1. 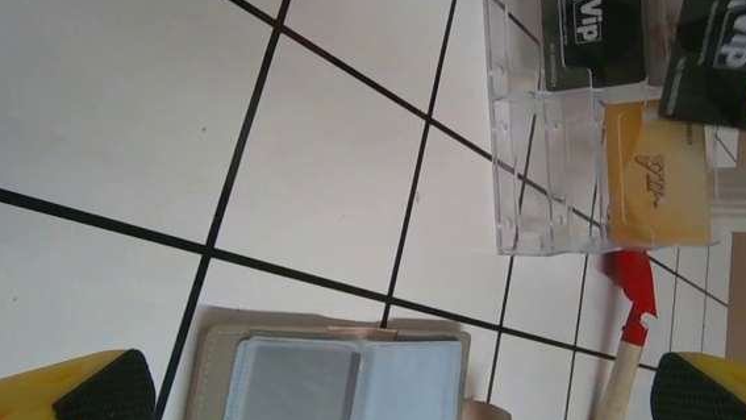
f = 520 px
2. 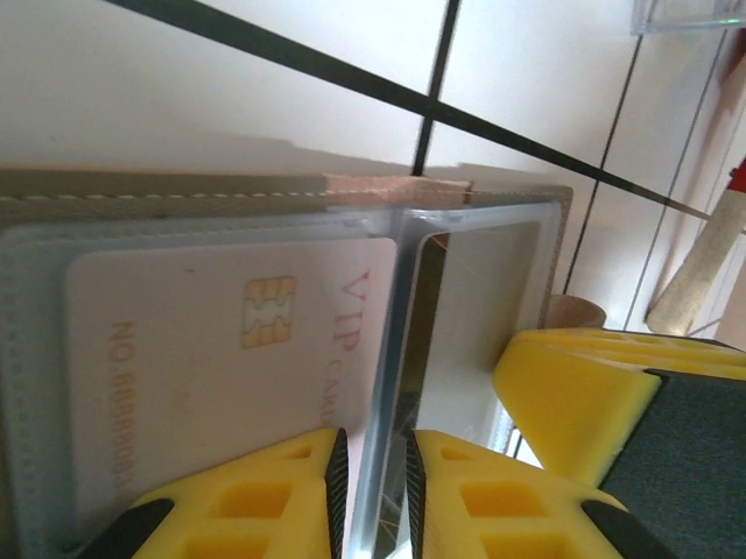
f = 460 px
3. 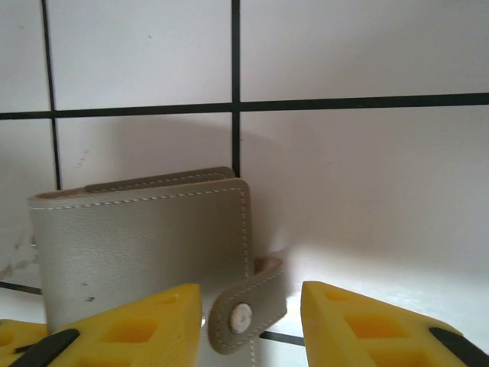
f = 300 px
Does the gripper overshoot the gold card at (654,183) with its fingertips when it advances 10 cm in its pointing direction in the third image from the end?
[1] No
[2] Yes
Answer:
[1]
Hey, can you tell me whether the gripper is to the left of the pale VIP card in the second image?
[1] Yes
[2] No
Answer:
[2]
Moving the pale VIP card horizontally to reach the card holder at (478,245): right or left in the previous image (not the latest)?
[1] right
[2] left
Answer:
[1]
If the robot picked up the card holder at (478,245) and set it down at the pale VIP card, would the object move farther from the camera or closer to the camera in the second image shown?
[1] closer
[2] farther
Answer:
[1]
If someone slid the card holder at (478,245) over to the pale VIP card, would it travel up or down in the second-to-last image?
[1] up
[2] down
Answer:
[2]
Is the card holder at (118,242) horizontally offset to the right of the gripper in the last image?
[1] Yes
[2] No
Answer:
[2]
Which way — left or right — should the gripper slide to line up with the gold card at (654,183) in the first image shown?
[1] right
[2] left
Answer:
[1]
